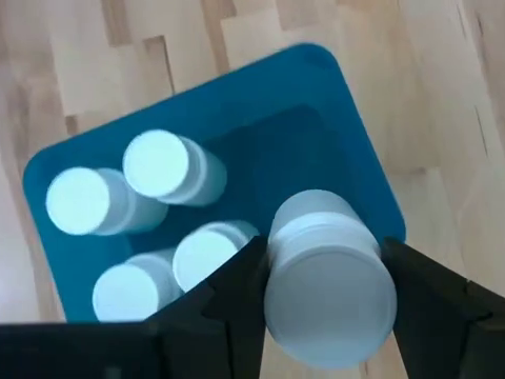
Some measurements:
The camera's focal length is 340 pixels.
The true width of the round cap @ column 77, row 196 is 3.5cm.
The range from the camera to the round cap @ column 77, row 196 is 17.8cm.
